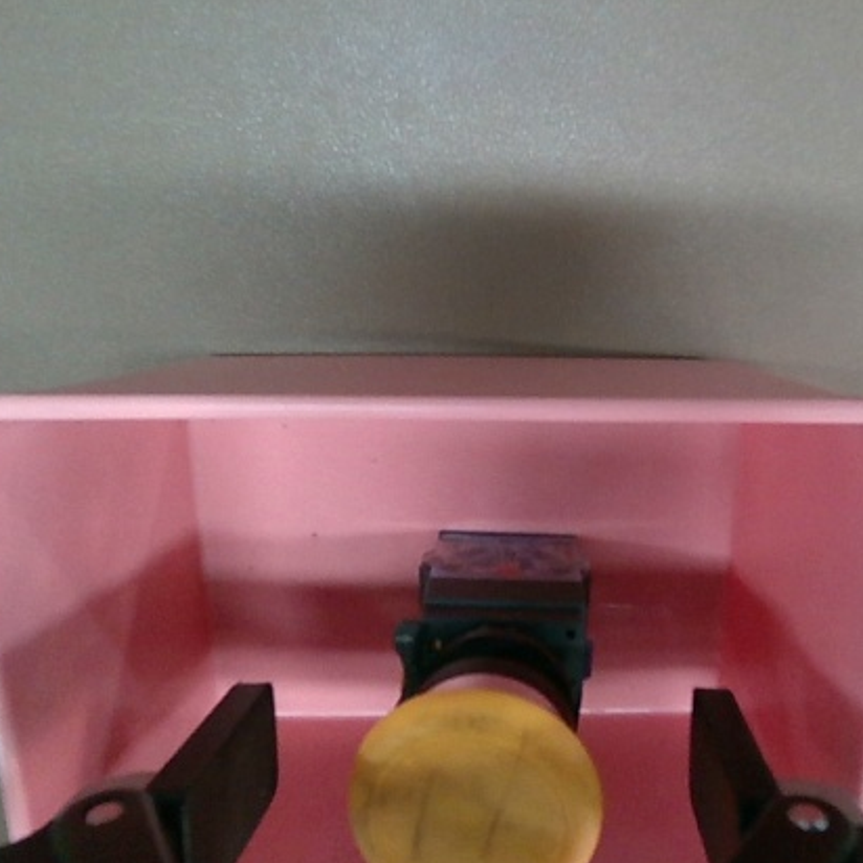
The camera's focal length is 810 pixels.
1. Scanning the photo from its right edge to its left, does the centre come before or after the pink bin at (57, 543)?
[A] before
[B] after
[A] before
2. Which side should I shove the pink bin at (57, 543) from, right or left, so it slides out of the frame across the more distant side edge?
[A] left
[B] right
[A] left
